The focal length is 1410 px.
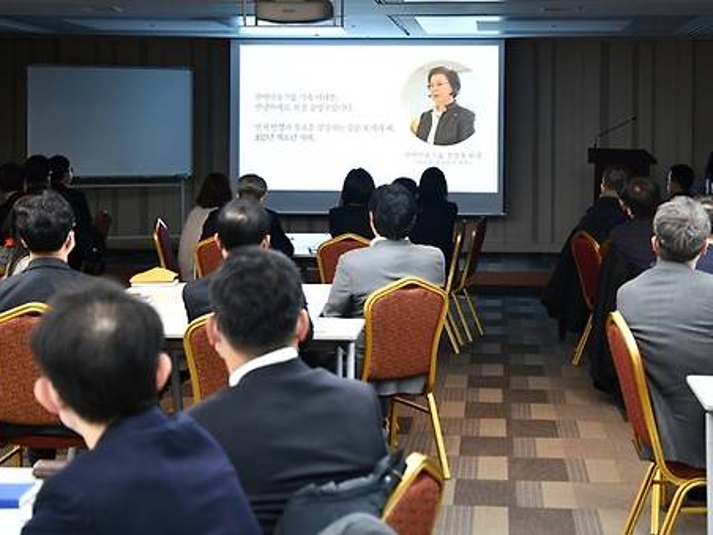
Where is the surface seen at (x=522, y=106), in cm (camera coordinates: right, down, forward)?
(179, -173, 1515)

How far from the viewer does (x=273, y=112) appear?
14.6 m

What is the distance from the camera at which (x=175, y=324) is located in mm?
5434

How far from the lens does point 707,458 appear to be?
394 centimetres

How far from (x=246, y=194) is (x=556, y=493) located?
3238 mm

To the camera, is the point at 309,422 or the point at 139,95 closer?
the point at 309,422

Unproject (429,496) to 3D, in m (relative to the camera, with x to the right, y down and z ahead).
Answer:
(0.13, 0.40, 2.47)

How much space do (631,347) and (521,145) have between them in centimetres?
1113

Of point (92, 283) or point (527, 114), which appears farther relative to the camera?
point (527, 114)

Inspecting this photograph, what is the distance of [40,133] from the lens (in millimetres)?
14334

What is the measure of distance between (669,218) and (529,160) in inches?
421

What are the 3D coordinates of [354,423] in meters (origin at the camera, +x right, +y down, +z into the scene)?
(0.00, 0.29, 2.60)

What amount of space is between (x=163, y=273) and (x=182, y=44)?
8.86 m

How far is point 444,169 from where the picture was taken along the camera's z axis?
14.5 metres

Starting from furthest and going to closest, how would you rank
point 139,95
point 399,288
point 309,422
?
1. point 139,95
2. point 399,288
3. point 309,422

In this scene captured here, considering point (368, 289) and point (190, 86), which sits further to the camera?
point (190, 86)

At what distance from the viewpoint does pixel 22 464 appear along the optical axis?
5.49m

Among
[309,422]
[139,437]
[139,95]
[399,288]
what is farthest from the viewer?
[139,95]

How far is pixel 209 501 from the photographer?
2.02 m

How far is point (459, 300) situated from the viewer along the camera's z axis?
12904 millimetres

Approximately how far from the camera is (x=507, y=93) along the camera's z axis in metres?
15.1

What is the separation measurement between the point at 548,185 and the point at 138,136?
441cm

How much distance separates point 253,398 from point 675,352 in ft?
7.42
